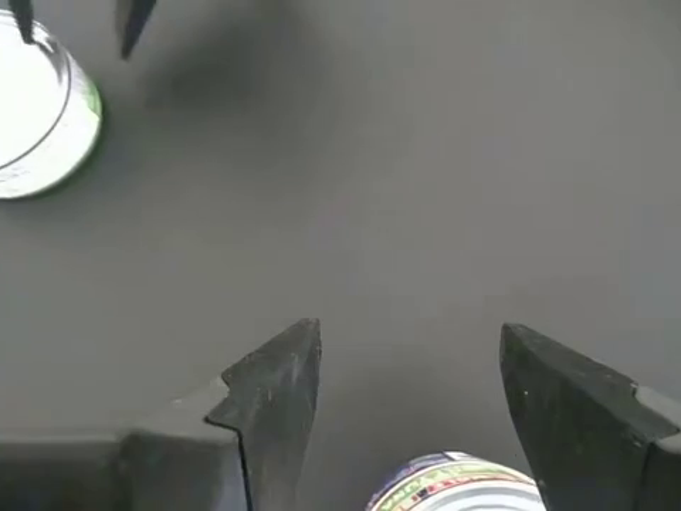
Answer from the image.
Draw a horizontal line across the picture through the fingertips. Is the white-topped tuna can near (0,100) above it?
Yes.
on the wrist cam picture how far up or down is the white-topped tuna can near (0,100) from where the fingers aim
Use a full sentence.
In the wrist camera image, the vertical offset of the white-topped tuna can near (0,100) from the gripper's pointing line is 0.051 m up.
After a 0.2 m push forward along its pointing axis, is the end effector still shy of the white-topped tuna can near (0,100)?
No
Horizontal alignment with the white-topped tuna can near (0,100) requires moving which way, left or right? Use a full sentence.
For alignment with the white-topped tuna can near (0,100), the direction of travel is left.
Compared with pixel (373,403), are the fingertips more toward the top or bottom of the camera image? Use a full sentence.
The fingertips are closer to the top edge than pixel (373,403).
